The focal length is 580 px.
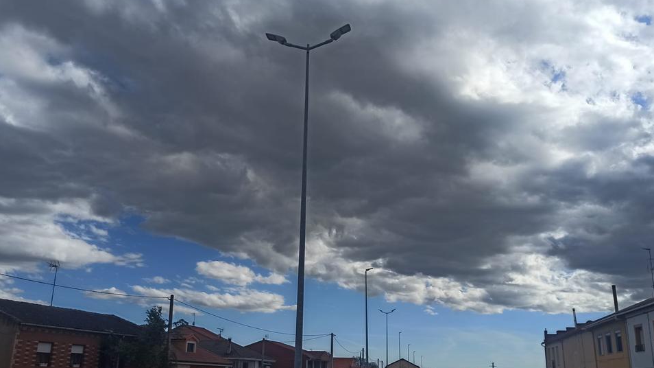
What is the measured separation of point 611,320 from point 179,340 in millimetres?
32079

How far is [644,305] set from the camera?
32.3 m

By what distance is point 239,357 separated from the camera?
62.9 m

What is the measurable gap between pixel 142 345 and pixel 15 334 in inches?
299

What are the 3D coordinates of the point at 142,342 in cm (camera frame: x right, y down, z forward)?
(-1194, 1021, 3732)

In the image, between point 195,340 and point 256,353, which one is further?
point 256,353

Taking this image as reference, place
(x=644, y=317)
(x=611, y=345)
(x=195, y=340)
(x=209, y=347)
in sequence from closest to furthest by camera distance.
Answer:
(x=644, y=317) < (x=611, y=345) < (x=195, y=340) < (x=209, y=347)

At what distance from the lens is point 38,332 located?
33.6m

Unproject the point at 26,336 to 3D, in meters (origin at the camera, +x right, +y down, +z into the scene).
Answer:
(-17.08, 8.67, 32.89)

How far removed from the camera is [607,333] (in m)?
39.4

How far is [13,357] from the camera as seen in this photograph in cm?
3195

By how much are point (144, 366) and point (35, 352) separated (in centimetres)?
671

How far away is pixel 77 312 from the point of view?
40666 millimetres

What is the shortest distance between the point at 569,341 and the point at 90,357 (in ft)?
126

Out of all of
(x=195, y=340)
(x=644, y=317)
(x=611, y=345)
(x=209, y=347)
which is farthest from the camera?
(x=209, y=347)

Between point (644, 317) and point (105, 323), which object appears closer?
point (644, 317)

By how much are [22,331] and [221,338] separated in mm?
39566

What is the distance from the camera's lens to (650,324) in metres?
32.1

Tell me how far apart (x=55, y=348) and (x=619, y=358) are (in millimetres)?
35184

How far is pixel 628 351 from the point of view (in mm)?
35514

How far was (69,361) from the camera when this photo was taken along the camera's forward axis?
3505cm

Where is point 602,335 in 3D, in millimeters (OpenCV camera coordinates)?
(19534, 10727, 40652)
